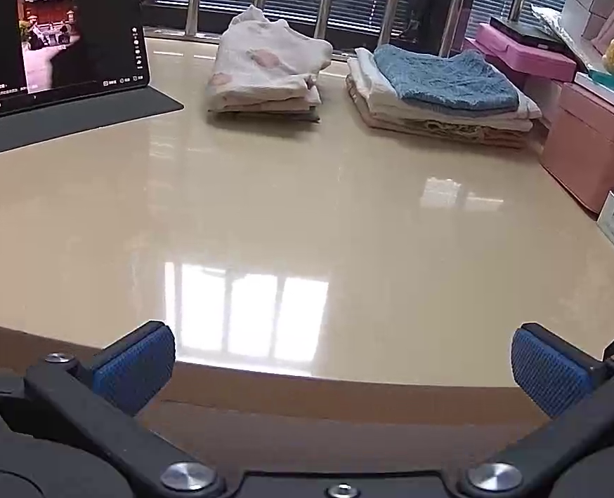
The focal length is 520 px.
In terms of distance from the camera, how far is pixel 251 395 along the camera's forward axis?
1.125ft

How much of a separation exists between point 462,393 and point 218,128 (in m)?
0.45

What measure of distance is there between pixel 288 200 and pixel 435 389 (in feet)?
0.83

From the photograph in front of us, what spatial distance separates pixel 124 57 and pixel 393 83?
39.5 cm

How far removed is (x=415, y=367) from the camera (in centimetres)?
35.9

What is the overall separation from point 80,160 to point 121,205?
0.11m

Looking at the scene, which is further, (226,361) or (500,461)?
(226,361)

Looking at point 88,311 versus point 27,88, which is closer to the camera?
point 88,311

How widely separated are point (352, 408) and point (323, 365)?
1.45 inches

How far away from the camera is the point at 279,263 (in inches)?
17.15

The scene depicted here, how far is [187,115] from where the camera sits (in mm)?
664

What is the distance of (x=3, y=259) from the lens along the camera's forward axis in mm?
376

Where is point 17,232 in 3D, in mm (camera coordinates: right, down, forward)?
(-254, -9, 408)

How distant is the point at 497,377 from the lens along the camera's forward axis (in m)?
0.36

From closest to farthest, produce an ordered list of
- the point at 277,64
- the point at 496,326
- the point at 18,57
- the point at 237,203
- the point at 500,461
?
the point at 500,461
the point at 496,326
the point at 237,203
the point at 18,57
the point at 277,64

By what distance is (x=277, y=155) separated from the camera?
1.984ft

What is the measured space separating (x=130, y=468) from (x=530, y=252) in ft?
1.67

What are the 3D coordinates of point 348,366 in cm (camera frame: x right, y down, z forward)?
(2.8, 8.1, 35.1)

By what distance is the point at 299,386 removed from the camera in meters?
0.34

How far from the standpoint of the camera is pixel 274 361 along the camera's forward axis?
345 millimetres

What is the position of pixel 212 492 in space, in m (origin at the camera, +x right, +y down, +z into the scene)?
(-0.012, 0.031, 0.061)

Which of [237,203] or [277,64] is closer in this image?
[237,203]

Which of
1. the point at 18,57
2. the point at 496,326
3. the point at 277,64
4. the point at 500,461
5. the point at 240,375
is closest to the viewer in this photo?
the point at 500,461
